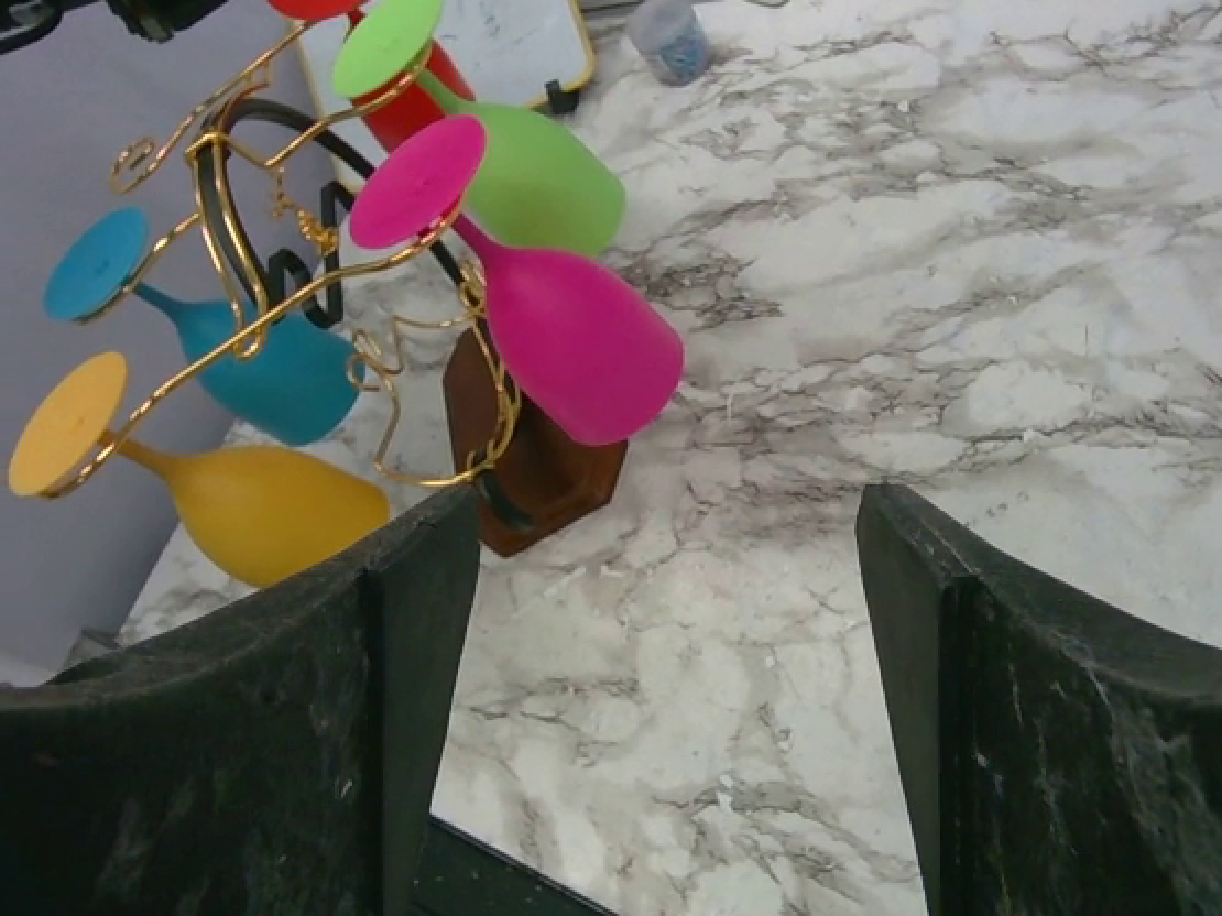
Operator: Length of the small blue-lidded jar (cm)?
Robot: 8.3 cm
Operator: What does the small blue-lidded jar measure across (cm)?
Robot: 5.5 cm
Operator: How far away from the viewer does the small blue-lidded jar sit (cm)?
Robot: 73.3 cm
